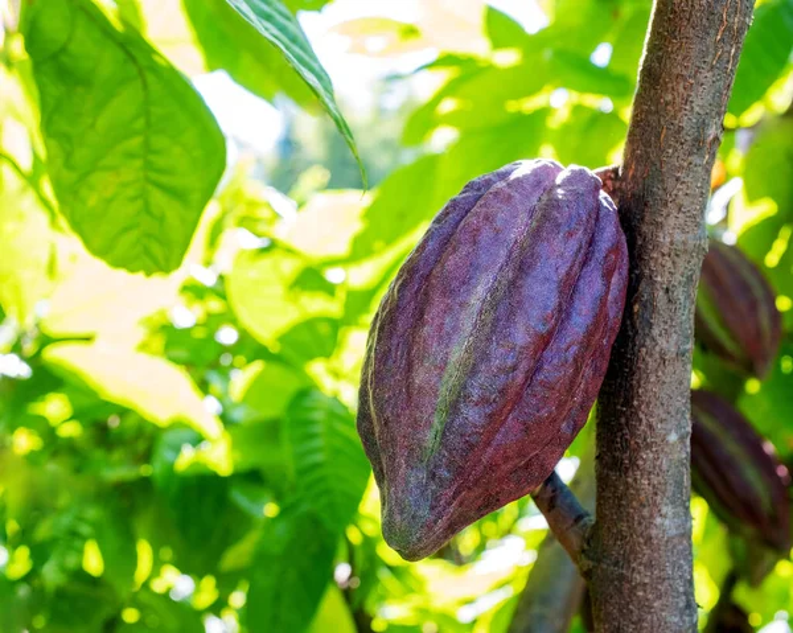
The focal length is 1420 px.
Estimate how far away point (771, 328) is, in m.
0.889
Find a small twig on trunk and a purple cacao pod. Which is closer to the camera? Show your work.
Small twig on trunk: at (565, 516), depth ≈ 64.5 cm
Purple cacao pod: at (489, 346), depth ≈ 57.7 cm
Comparison: 57.7 < 64.5
Closer: purple cacao pod
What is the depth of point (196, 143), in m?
0.741
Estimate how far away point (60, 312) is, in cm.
94.2
